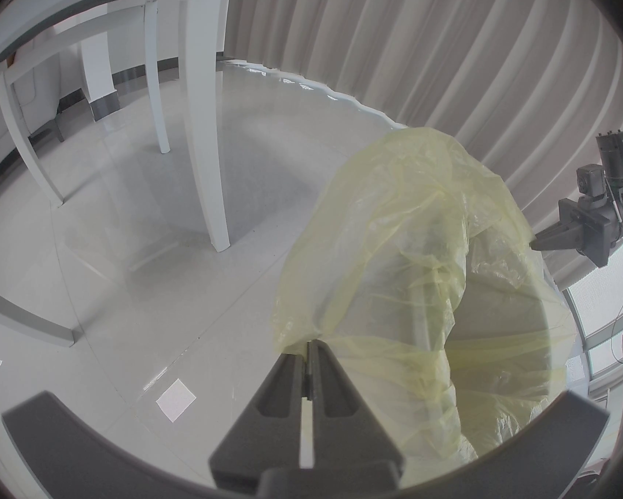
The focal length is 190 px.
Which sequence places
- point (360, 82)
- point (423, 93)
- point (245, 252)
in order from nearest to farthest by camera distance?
1. point (245, 252)
2. point (423, 93)
3. point (360, 82)

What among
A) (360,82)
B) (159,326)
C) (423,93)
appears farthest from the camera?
(360,82)

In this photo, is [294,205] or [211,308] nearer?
[211,308]

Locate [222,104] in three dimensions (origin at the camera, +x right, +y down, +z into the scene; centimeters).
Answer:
(-37.8, -62.9, 63.6)

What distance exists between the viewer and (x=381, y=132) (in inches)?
34.00

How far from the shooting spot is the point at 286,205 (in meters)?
0.42

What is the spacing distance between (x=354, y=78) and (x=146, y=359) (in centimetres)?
157.4

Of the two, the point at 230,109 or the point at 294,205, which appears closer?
the point at 294,205

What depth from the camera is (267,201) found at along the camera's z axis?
0.41m

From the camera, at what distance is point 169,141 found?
437 mm

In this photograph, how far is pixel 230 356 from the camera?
0.24 m

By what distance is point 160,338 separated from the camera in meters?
0.22

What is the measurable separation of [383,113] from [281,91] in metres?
0.66

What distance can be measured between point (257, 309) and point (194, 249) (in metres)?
0.16

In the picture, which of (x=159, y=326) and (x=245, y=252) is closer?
(x=159, y=326)

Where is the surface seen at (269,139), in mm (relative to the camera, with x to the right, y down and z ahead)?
(-132, -355, 549)

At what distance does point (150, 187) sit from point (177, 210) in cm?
11.7

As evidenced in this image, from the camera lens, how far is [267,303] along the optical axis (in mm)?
301

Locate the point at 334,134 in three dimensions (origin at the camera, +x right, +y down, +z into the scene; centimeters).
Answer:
(9.7, -45.8, 68.6)

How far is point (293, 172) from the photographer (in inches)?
19.14

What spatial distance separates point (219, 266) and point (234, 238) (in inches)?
2.47

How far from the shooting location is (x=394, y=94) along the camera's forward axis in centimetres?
90.5

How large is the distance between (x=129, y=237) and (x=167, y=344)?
225 mm
